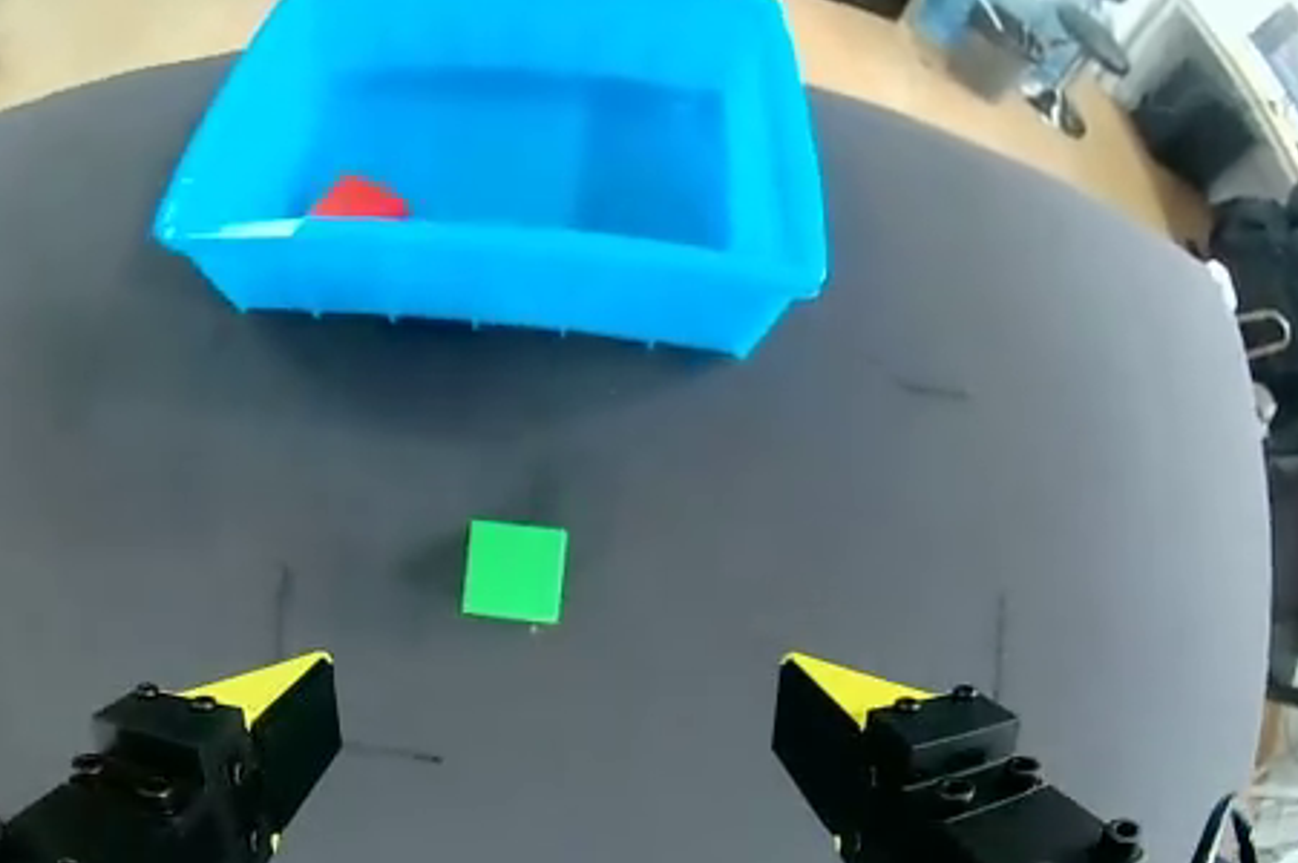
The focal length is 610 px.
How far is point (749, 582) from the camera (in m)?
0.22
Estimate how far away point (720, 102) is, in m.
0.27
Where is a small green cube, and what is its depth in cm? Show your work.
Pixel: (516, 562)
Edges: (509, 620), (520, 526)
Span in the image = sqrt((520 - 509)^2 + (620 - 526)^2) = 95 px
Real span: about 3.0 cm
Distance = focal length * real span / span in the image = 610 * 3.0 / 95 = 19.3 cm
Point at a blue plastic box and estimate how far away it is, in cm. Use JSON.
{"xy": [588, 130], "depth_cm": 26.0}
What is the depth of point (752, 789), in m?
0.20
